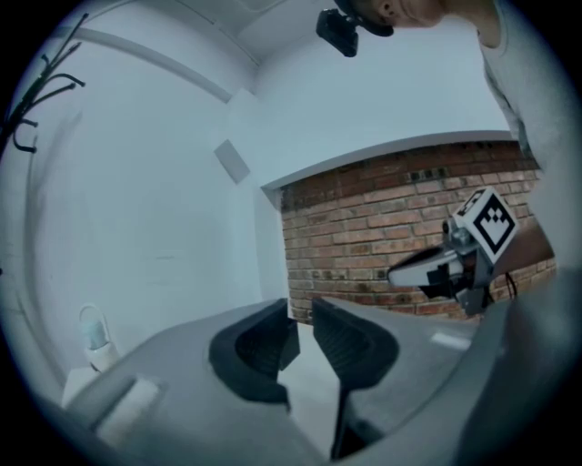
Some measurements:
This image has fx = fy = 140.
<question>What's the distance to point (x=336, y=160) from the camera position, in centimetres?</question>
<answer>52.8 centimetres.</answer>
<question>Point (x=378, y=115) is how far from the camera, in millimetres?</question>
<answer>400 millimetres.</answer>
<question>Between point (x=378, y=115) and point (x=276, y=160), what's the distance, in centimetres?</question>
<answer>50.7 centimetres.</answer>
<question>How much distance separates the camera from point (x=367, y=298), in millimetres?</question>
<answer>542 millimetres.</answer>
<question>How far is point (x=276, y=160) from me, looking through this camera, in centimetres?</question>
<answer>65.0 centimetres.</answer>
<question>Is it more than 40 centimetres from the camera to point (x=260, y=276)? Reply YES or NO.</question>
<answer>YES.</answer>
